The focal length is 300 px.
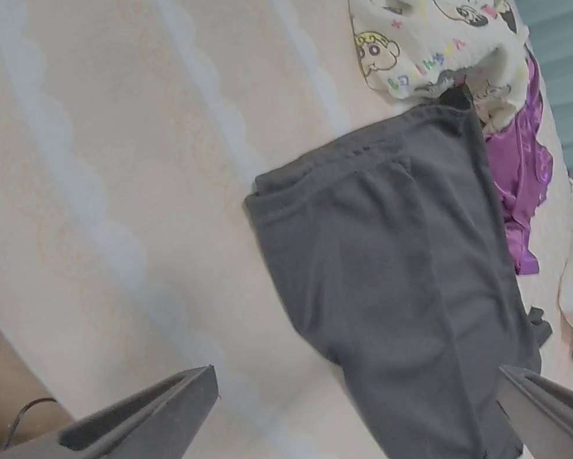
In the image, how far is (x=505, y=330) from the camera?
0.347 meters

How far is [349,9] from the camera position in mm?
215

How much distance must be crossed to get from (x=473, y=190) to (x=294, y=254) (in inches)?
9.65

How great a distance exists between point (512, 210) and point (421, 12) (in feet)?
0.938

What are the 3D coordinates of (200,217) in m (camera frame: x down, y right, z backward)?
(-0.005, -0.040, -0.144)

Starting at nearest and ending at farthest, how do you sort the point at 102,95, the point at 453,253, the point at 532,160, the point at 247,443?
1. the point at 102,95
2. the point at 247,443
3. the point at 453,253
4. the point at 532,160

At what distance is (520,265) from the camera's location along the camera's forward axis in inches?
13.89

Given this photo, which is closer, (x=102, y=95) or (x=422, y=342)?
(x=102, y=95)

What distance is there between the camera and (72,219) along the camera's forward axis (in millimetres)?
113

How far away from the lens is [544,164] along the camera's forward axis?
0.370m

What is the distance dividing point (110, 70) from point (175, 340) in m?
0.123

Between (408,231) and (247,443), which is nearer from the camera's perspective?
(247,443)

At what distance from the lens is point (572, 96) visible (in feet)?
3.243

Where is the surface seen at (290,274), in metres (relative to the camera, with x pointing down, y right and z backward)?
(0.024, 0.002, -0.162)

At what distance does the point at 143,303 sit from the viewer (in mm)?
127

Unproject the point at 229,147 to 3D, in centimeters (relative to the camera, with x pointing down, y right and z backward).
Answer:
(-4.2, -3.0, -15.5)

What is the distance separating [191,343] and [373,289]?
11.8 centimetres

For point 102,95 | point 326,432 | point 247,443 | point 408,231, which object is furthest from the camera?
point 408,231

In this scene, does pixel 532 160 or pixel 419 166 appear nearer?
pixel 419 166

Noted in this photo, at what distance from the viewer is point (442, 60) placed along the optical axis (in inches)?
7.64

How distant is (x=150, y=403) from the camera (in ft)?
0.239

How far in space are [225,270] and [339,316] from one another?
75 mm

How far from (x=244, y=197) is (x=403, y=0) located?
0.698 ft
